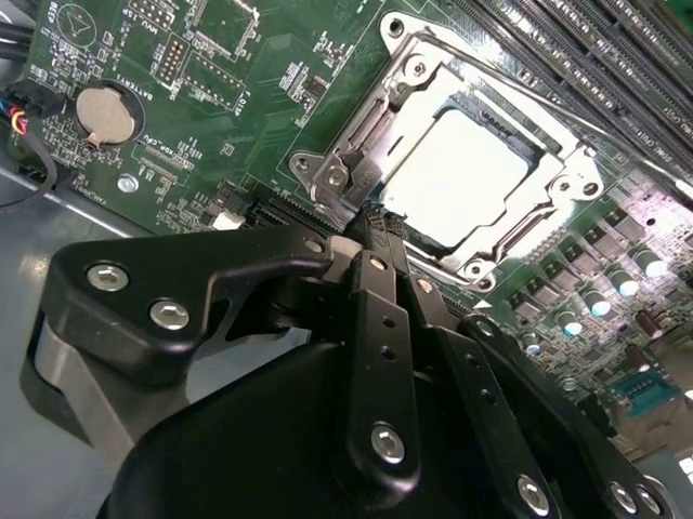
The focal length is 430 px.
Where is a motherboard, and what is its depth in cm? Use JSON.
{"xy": [314, 108], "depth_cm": 15.0}
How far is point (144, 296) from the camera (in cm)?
7.0
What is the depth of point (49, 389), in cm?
7.4
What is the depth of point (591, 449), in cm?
8.5
